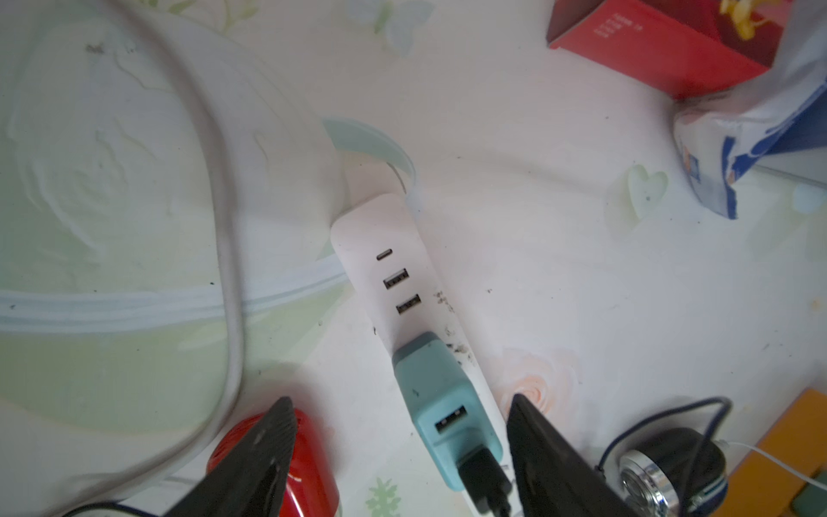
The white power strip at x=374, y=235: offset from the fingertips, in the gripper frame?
1.5 centimeters left, 2.8 centimeters up and 7.1 centimeters forward
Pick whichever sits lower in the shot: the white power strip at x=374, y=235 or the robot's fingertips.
the robot's fingertips
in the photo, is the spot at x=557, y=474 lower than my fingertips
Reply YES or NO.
YES
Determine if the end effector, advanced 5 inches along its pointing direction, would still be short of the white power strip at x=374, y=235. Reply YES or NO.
NO
